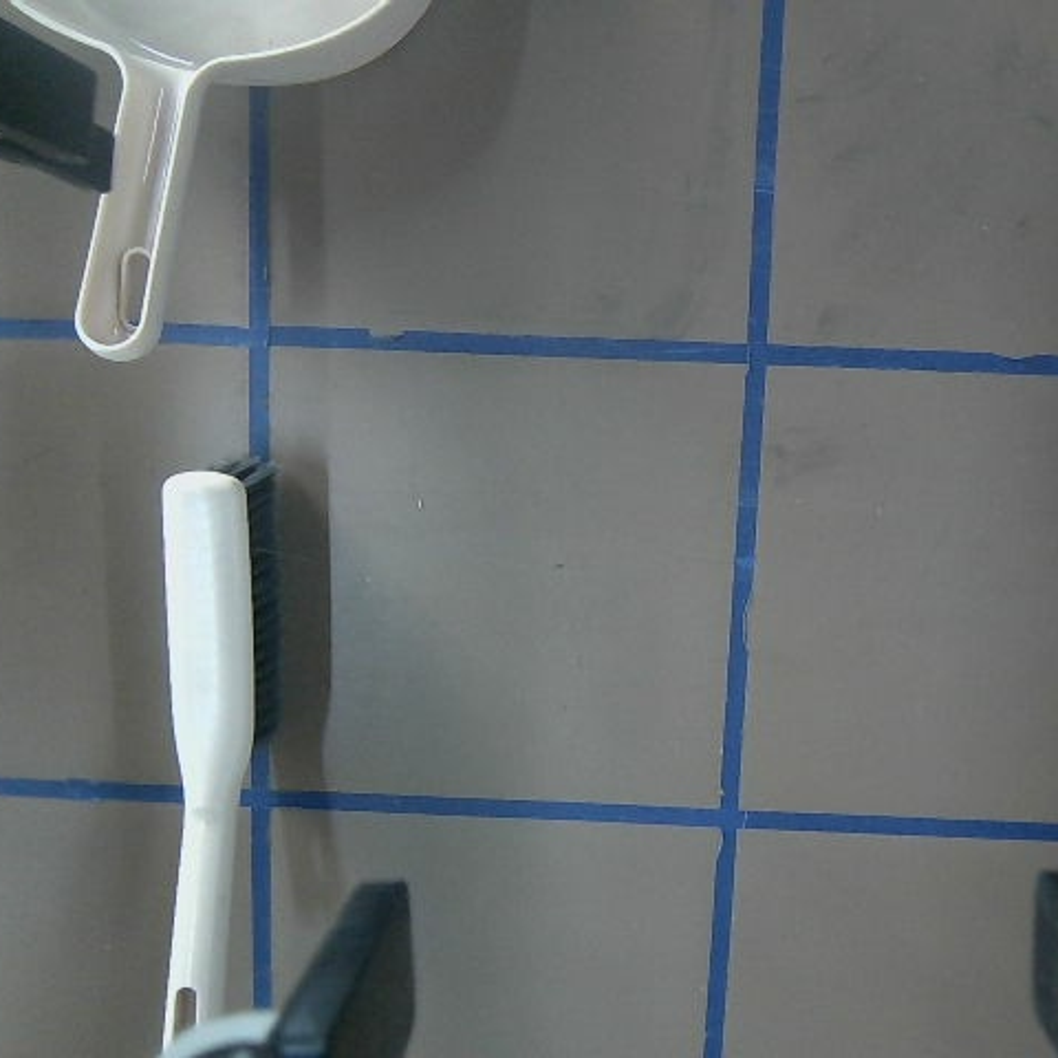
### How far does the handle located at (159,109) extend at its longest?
12.3 cm

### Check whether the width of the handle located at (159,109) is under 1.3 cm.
no

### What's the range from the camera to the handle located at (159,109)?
41.7 cm

